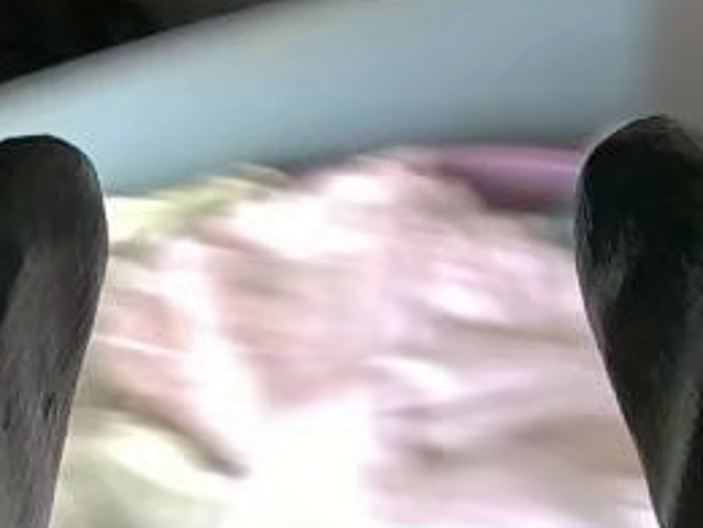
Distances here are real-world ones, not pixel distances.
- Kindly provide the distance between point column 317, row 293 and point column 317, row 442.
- 68 millimetres
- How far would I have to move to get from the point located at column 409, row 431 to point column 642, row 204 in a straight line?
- That's roughly 236 millimetres.
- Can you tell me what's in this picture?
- A blurry view between two dark gripper fingers shows a crumpled, pale pinkish-white heap that looks like fabric, with a smooth light blue-grey surface behind it.
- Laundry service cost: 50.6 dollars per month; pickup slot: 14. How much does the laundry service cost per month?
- 50.6 dollars
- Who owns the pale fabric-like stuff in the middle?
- The photo can't tell me that.
